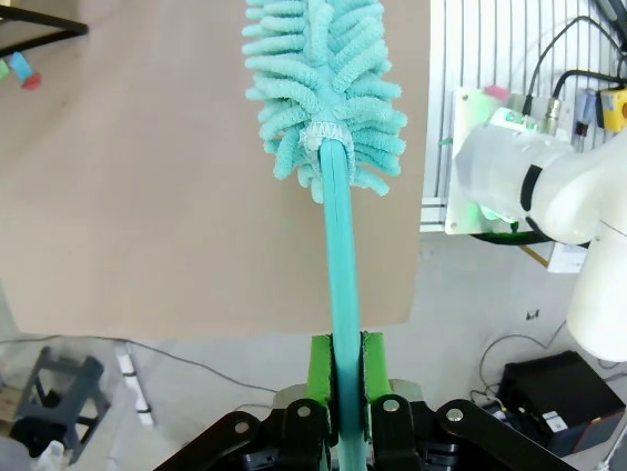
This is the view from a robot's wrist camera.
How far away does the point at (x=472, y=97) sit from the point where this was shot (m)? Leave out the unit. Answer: 0.567
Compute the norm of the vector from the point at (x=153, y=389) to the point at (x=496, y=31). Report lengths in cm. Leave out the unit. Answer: 179.8
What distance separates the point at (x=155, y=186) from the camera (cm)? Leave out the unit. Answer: 44.4
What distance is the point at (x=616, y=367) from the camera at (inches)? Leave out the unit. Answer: 75.3
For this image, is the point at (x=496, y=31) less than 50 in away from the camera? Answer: yep
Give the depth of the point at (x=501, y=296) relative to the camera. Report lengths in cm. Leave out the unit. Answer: 157.6
